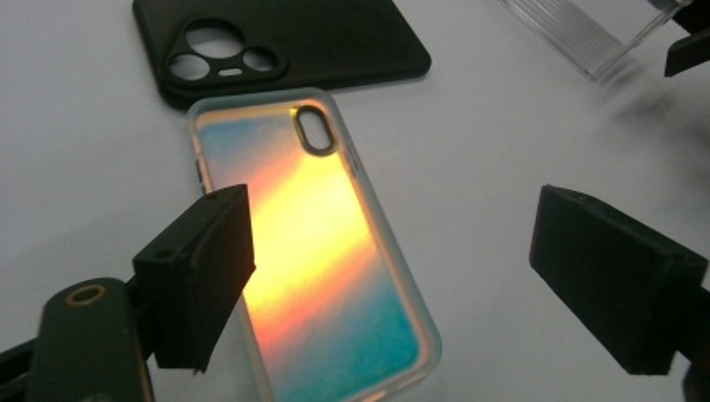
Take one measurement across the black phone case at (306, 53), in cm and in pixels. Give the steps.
Real span ≈ 16.3 cm
Edges: (149, 53), (427, 53)
Apparent span = 427 − 149 = 278 px
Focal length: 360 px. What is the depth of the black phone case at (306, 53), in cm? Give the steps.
Distance = focal length × real span / apparent span = 360 × 16.3 / 278 = 21.1 cm
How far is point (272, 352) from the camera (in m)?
0.138
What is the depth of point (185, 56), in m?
0.182
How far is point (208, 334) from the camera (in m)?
0.074
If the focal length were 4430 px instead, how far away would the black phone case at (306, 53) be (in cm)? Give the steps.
Distance = focal length × real span / apparent span = 4430 × 16.3 / 278 = 259.7 cm
